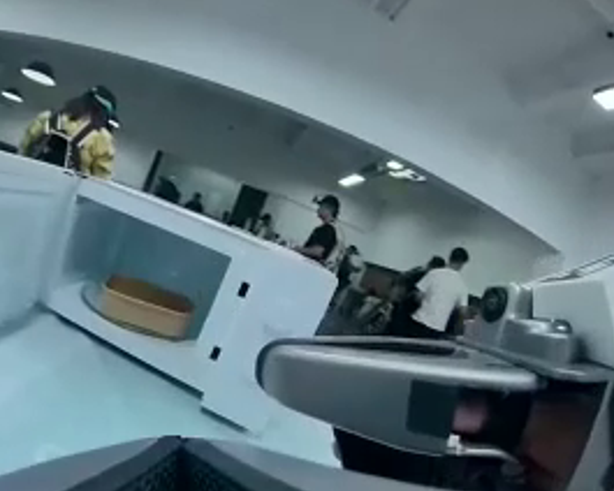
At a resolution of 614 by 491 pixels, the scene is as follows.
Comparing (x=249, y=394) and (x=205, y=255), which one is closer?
(x=249, y=394)

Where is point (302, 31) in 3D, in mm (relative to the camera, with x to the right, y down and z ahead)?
(57, -1977, 3080)

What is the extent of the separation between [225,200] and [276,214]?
2.388 ft

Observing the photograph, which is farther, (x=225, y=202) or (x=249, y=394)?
(x=225, y=202)

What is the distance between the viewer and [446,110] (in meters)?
3.445

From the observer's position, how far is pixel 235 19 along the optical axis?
9.646ft

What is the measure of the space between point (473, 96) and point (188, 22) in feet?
9.256

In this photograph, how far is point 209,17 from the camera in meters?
2.889

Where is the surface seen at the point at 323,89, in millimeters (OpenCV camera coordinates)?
(199, -1430, 3204)

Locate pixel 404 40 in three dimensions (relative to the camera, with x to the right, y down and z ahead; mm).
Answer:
(1016, -1927, 3260)

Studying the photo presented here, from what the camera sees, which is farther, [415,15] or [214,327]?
[415,15]

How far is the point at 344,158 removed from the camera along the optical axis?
191.78 inches

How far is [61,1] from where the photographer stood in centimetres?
254.0

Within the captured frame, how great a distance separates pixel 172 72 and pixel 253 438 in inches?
131.93

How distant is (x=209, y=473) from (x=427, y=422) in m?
0.076

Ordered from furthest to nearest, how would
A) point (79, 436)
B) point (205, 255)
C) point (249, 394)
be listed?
point (205, 255)
point (249, 394)
point (79, 436)

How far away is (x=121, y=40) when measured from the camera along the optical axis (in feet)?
9.038

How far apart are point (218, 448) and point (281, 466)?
0.020 meters

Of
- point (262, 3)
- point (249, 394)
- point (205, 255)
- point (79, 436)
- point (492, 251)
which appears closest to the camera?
point (79, 436)

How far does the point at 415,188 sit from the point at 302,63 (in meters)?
2.530

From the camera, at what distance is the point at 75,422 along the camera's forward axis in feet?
0.979

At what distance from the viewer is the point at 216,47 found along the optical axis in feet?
9.695

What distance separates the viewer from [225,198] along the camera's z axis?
185.30 inches
